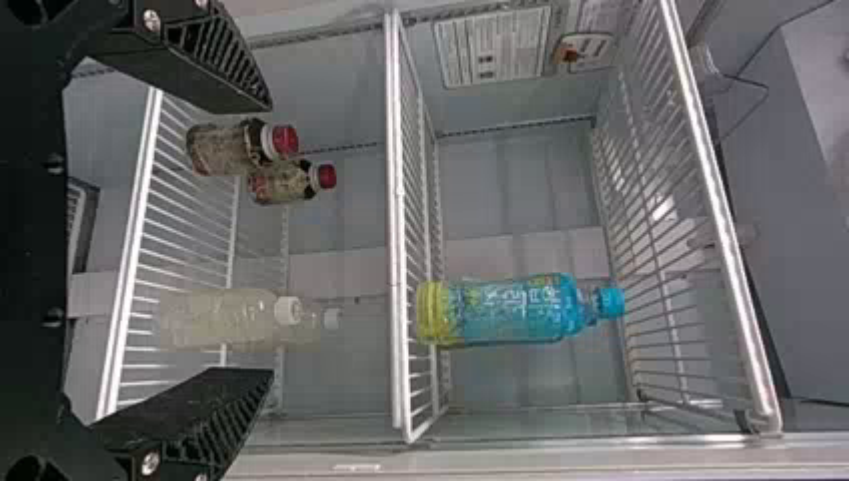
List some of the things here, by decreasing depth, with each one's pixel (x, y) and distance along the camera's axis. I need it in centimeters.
- brown bottle red cap: [327, 177]; 66.4 cm
- brown bottle red cap: [285, 139]; 53.3 cm
- clear plastic bottle: [243, 317]; 46.5 cm
- white wire divider: [421, 373]; 45.5 cm
- blue plastic bottle: [537, 307]; 41.9 cm

